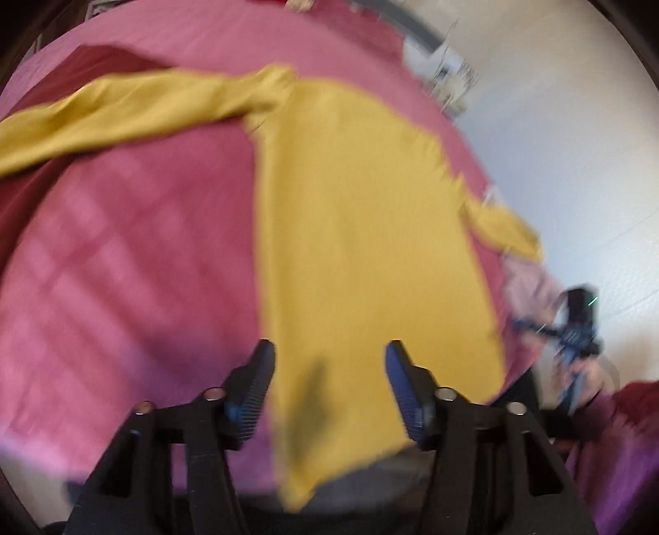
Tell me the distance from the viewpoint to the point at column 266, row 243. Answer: 23 cm
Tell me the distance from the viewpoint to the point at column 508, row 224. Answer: 54 cm
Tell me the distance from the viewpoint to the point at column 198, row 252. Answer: 20 cm
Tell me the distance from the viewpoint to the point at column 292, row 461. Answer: 17 cm
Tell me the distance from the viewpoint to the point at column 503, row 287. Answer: 49 cm
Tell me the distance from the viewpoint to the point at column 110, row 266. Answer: 15 cm
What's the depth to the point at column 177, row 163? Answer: 21 cm
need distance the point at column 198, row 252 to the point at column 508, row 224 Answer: 68 cm
